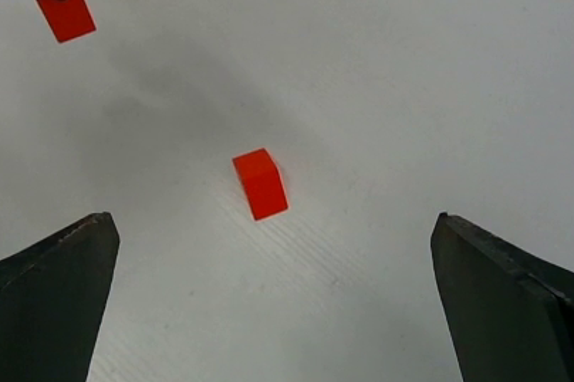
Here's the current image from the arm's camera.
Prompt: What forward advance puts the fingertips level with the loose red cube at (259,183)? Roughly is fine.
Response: About 14 cm along the axis.

